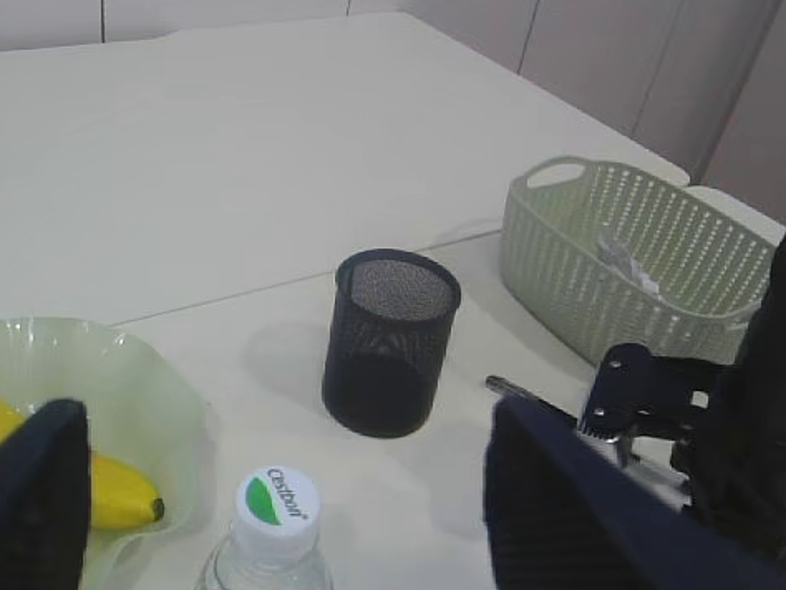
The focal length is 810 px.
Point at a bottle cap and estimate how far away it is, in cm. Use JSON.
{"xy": [277, 501], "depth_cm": 29.3}
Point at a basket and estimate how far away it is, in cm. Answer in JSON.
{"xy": [708, 264], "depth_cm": 68.1}
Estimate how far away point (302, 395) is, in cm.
58.9
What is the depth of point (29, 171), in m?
0.817
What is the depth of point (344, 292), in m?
0.530
